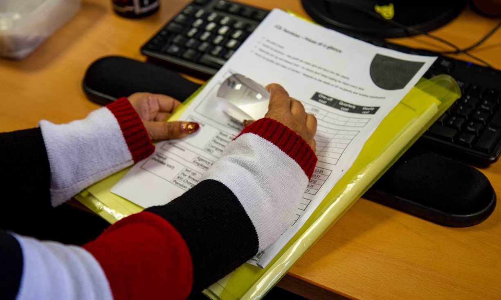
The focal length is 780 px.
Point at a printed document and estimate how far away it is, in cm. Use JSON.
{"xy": [309, 79], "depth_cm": 89.5}
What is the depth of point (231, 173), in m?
0.76
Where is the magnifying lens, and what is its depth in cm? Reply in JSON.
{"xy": [243, 98], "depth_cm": 86.6}
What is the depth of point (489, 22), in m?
1.02
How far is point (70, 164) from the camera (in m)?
0.80
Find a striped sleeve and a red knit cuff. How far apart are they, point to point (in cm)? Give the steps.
Striped sleeve: at (93, 148), depth ≈ 81.1 cm
Red knit cuff: at (285, 142), depth ≈ 78.6 cm
Gap in the image plane ≈ 19.8 cm
Depth gap = 81.1 - 78.6 = 2.5 cm
Straight-line distance = √(gap in the image plane² + depth gap²) = √(19.8² + 2.5²) = 20.0 cm
